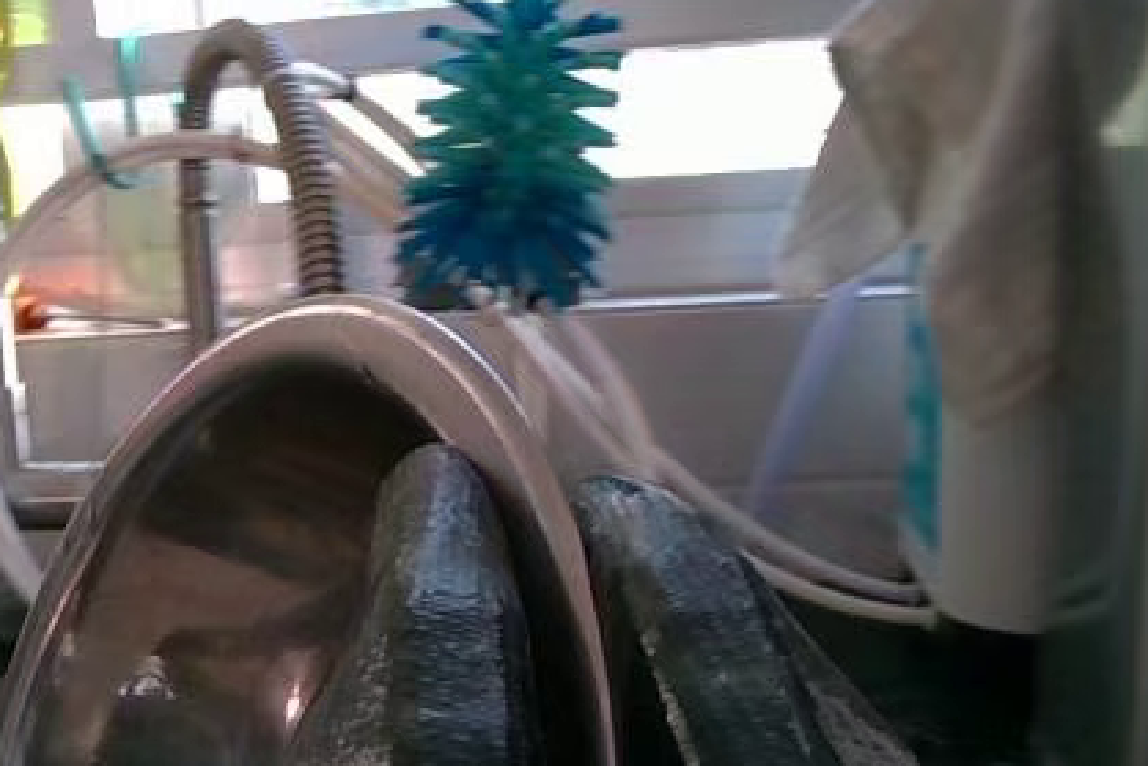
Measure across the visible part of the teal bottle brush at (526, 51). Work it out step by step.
Actual size ~ 4.7 cm
Endpoints: (452, 47), (620, 57)
Size in pixels = sqrt((620 - 452)**2 + (57 - 47)**2) = 168 px
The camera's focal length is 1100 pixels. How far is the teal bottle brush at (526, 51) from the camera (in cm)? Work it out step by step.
Distance = focal length * actual size / size in pixels = 1100 * 4.7 / 168 = 30.8 cm
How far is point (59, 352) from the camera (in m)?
0.52
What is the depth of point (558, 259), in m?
0.30
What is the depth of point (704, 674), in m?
0.07
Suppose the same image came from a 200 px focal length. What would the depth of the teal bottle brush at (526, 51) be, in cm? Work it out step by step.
Distance = focal length * actual size / size in pixels = 200 * 4.7 / 168 = 5.6 cm
